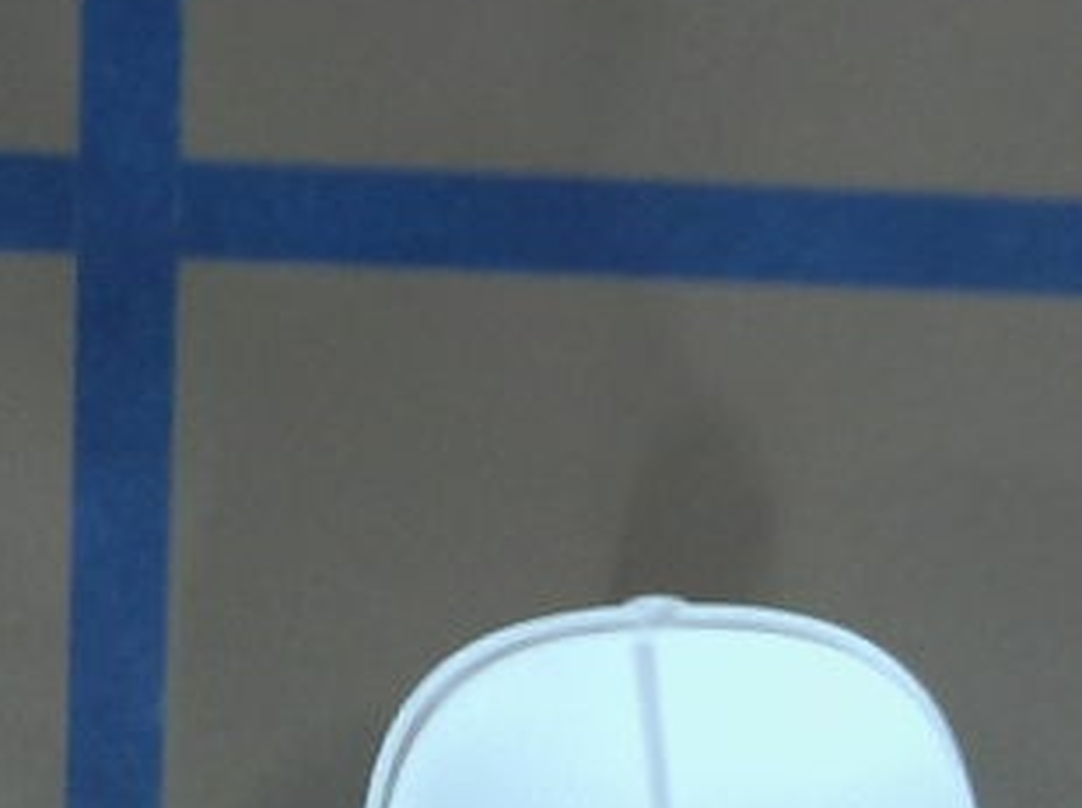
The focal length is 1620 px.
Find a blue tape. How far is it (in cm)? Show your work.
Position in the image: (246, 215)
Opposite edges: (927, 288), (931, 193)
Apparent size = sqrt((931 - 927)**2 + (288 - 193)**2) = 95 px
Real size ~ 1.0 cm
Distance from the camera = focal length * real size / apparent size = 1620 * 1.0 / 95 = 17.1 cm
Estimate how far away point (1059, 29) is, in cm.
17.9
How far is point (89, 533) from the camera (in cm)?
17.8
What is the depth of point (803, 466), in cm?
18.2
